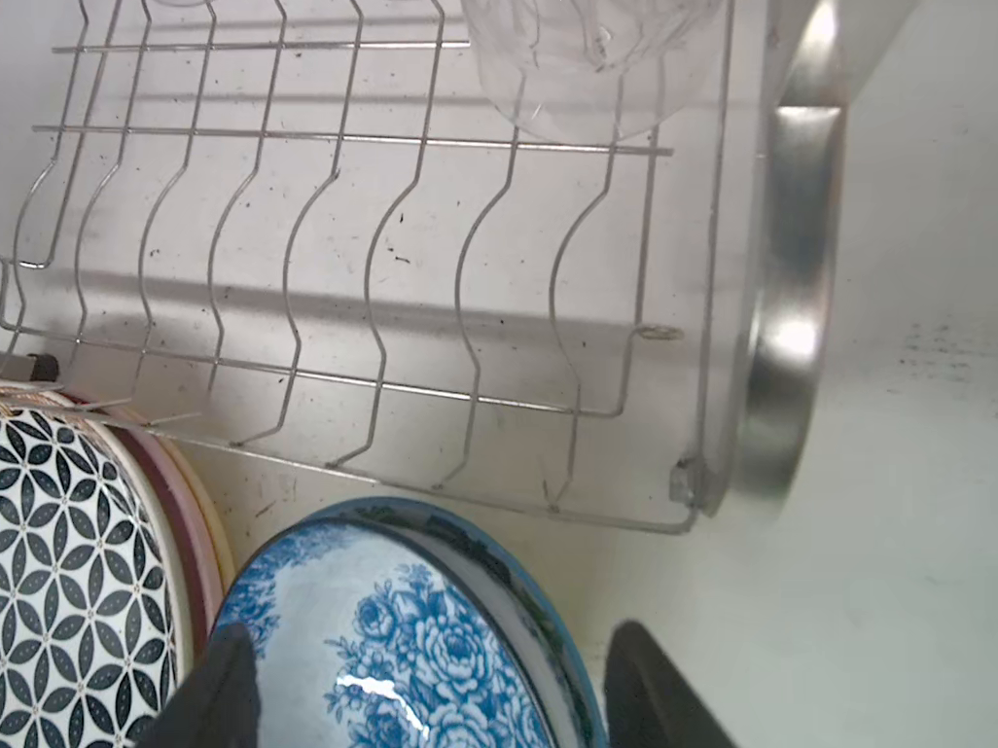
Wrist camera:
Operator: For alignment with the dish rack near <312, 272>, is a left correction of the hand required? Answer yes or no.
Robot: Yes
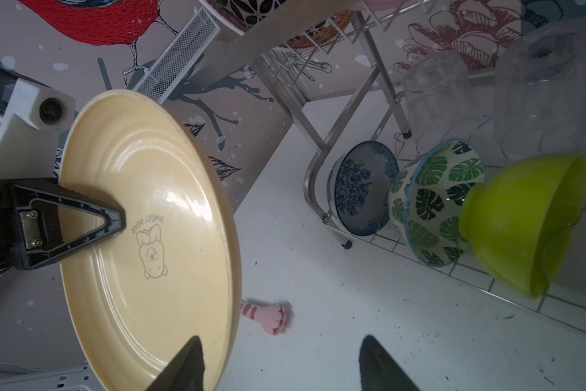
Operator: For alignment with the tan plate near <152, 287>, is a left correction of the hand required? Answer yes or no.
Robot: Yes
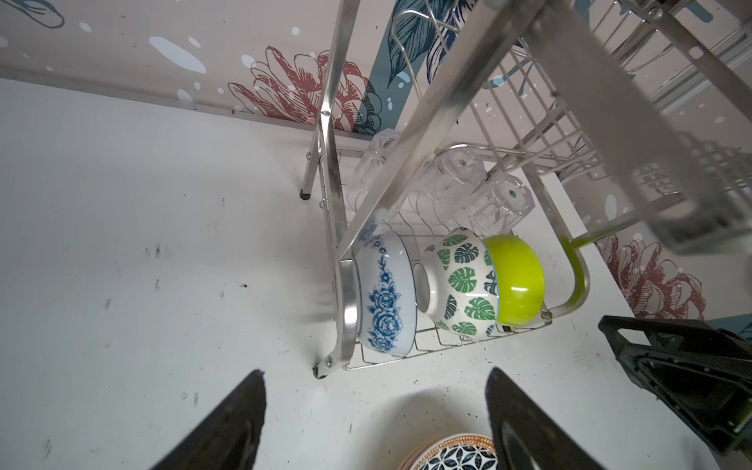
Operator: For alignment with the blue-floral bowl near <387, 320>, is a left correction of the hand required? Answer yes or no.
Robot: No
